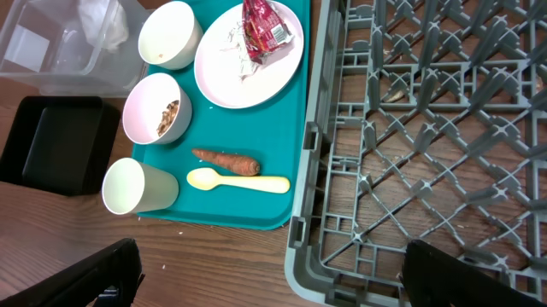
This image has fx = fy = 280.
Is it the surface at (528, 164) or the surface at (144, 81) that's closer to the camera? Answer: the surface at (528, 164)
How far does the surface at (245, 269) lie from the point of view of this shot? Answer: 37.6 cm
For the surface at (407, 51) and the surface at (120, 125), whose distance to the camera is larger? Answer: the surface at (120, 125)
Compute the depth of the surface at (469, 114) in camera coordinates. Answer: 31.4 cm
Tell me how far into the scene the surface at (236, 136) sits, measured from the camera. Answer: 42.4 cm
